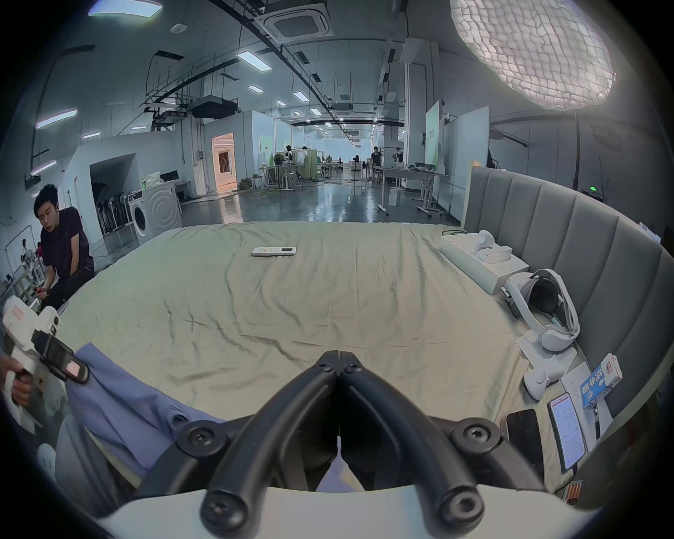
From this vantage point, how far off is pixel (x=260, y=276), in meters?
0.555 m from the camera.
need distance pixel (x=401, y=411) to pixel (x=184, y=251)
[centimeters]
About 99.7 cm.
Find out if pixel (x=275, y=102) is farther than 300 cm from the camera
yep
